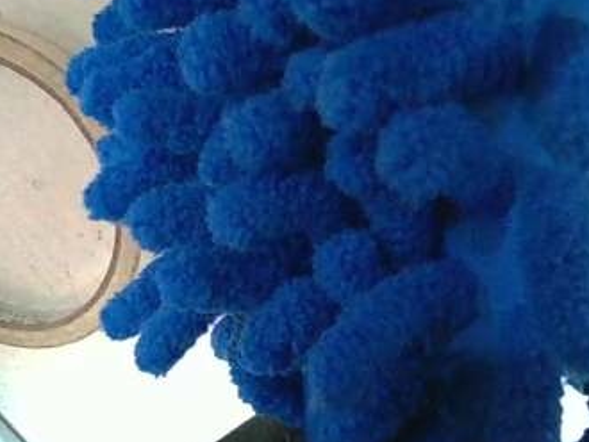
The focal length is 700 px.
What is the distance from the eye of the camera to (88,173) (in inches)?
8.09

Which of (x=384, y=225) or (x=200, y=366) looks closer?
(x=384, y=225)

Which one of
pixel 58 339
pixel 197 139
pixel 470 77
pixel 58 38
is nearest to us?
pixel 470 77

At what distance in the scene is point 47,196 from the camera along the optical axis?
213mm

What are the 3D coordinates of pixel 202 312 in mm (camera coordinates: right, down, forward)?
(-11, 11, 87)

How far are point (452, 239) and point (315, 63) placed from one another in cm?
2.4

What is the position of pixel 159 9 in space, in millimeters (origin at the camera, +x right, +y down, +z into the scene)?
(-16, -25, 89)

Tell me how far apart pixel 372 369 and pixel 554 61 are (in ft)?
0.117

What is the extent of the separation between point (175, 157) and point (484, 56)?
4.3 centimetres

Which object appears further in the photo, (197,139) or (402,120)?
(197,139)

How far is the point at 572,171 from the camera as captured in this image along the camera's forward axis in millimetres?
65

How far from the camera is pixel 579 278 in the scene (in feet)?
0.208

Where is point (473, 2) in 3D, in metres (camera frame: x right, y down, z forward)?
(0.017, -0.021, 0.066)

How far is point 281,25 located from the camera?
0.259 feet

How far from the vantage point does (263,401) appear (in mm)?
98

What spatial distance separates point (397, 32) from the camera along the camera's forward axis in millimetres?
70

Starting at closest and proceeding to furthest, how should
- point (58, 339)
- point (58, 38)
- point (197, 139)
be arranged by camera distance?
point (197, 139) → point (58, 38) → point (58, 339)

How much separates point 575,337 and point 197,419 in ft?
0.580

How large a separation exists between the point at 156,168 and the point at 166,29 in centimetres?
1.7

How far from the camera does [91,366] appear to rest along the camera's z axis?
0.747ft

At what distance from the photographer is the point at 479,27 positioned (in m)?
0.067

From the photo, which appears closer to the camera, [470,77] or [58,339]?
[470,77]

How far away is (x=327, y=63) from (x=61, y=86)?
134mm
